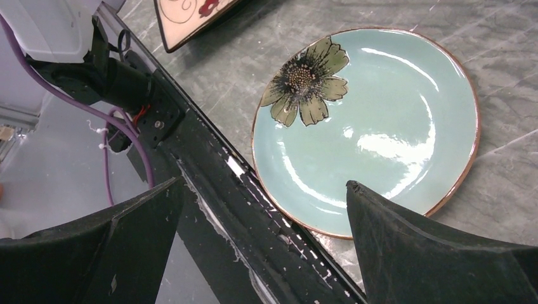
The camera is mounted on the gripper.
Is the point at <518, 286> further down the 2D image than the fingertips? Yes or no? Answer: Yes.
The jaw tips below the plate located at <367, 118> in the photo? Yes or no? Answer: Yes.
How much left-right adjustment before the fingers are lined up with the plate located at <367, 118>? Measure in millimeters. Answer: For the fingers to line up with the plate located at <367, 118>, the hand should shift 93 mm to the right.
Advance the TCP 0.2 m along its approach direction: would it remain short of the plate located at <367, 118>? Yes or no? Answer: No.
